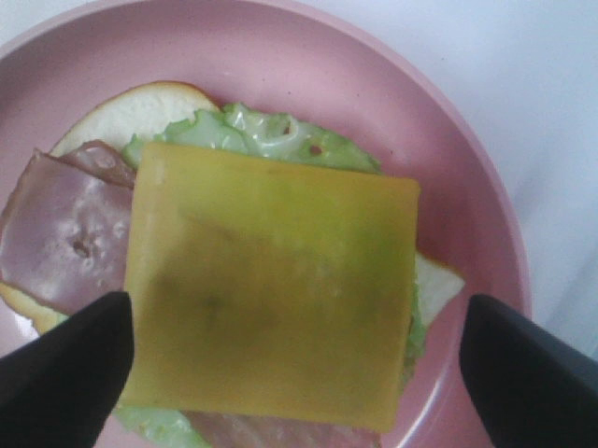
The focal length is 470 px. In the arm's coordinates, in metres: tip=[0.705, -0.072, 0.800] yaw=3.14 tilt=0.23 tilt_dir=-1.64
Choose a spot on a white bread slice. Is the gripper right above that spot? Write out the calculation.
White bread slice: pixel (142, 111)
Where the gripper would land: (297, 305)
Error right in the image: about -0.048 m
Error up in the image: about 0.057 m
Image right, in the arm's axes = (cos(yaw), sin(yaw)) = (cos(3.14), sin(3.14)) = (-1.000, 0.002)
Image up, in the arm's axes = (-sin(yaw), cos(yaw)) = (-0.002, -1.000)
Move = error right * image right + error up * image up = -0.048 * (-1.000, 0.002) + 0.057 * (-0.002, -1.000) = (0.048, -0.057) m
New position = tip + move = (0.705, -0.072) + (0.048, -0.057) = (0.753, -0.129) m
Distance to move = sqrt(0.048^2 + (-0.057)^2) = 0.075 m
Lined up (within 0.02 m)? 0.075 >= 0.02, so no
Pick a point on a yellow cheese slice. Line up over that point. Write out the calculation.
Yellow cheese slice: pixel (268, 284)
Where the gripper would land: (297, 305)
Error right in the image: about -0.008 m
Error up in the image: about 0.007 m
Image right, in the arm's axes = (cos(yaw), sin(yaw)) = (cos(3.14), sin(3.14)) = (-1.000, 0.002)
Image up, in the arm's axes = (-sin(yaw), cos(yaw)) = (-0.002, -1.000)
Move = error right * image right + error up * image up = -0.008 * (-1.000, 0.002) + 0.007 * (-0.002, -1.000) = (0.008, -0.007) m
New position = tip + move = (0.705, -0.072) + (0.008, -0.007) = (0.713, -0.079) m
Distance to move = sqrt(0.008^2 + (-0.007)^2) = 0.011 m
Lined up before moving (within 0.02 m)? 0.011 < 0.02, so yes
